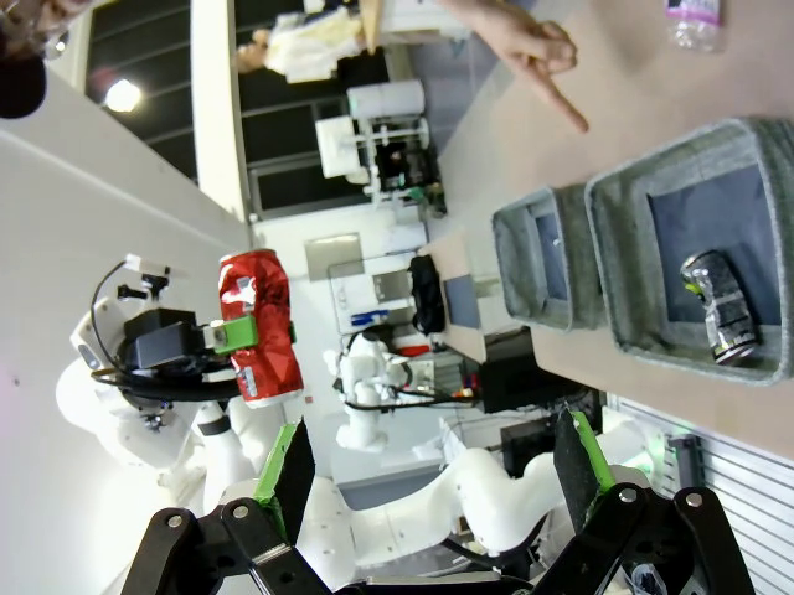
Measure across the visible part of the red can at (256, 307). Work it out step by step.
True span ≈ 12.5 cm
Edges: (248, 251), (270, 404)
Apparent span = sqrt((270 - 248)^2 + (404 - 251)^2) = 155 px
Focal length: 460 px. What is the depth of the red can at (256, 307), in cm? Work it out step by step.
Depth = focal length * true span / apparent span = 460 * 12.5 / 155 = 37.1 cm
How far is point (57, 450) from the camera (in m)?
1.53
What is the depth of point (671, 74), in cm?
39.8
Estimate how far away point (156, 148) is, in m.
5.36
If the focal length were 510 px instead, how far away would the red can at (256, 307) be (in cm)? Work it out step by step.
Depth = focal length * true span / apparent span = 510 * 12.5 / 155 = 41.1 cm
